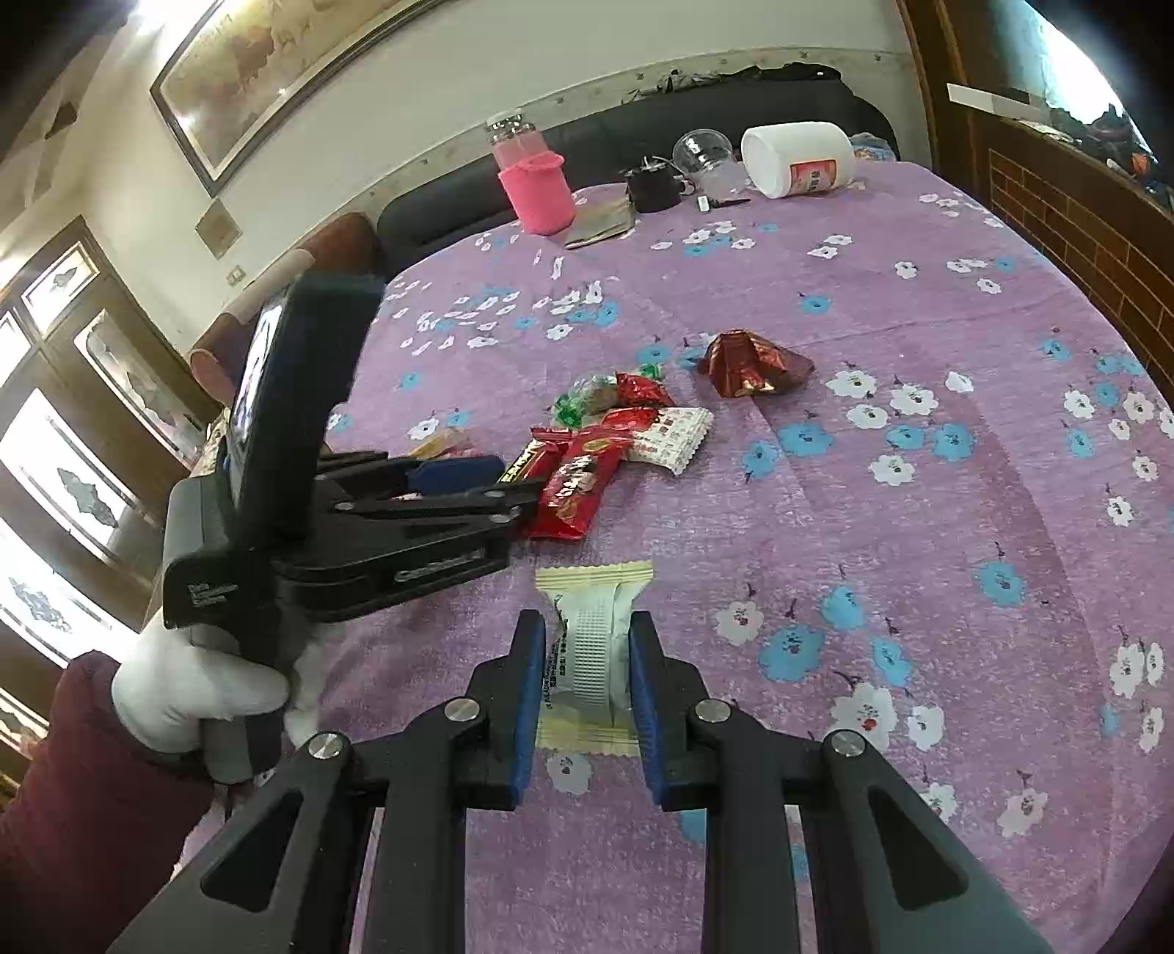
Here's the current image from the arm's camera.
the red snack packet near (572, 494) physical width: 0.025m
the red snack packet near (572, 494) tip-to-tip length: 0.061m
the red snack packet near (572, 494) z-depth: 0.206m
